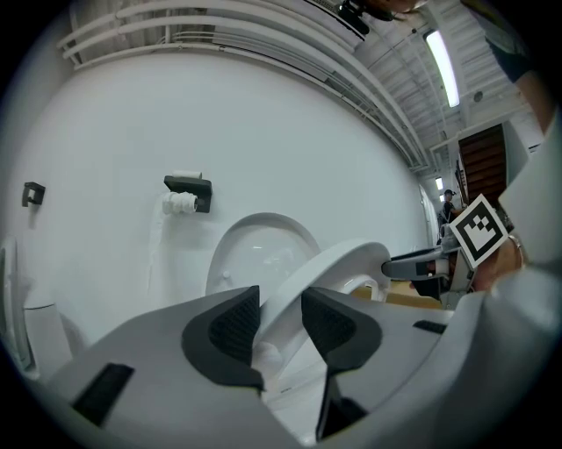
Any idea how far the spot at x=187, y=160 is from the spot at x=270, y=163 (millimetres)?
391

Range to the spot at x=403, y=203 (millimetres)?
1521

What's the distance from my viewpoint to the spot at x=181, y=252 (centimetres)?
41.6

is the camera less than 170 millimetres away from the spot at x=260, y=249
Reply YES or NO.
NO.

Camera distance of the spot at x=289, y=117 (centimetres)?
77.5

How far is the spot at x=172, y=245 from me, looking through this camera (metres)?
0.406

